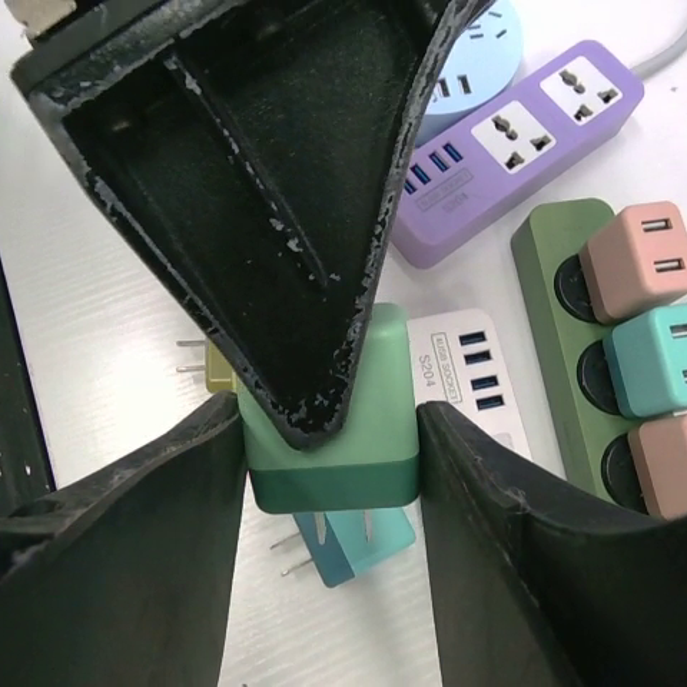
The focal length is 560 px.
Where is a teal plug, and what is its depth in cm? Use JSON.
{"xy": [666, 357], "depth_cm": 21.5}
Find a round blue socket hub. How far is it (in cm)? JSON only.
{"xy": [484, 60], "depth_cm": 30.8}
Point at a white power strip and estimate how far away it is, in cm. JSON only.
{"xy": [458, 364], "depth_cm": 26.1}
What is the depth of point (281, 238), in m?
0.10
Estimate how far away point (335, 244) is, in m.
0.10
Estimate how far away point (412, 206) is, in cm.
28.3
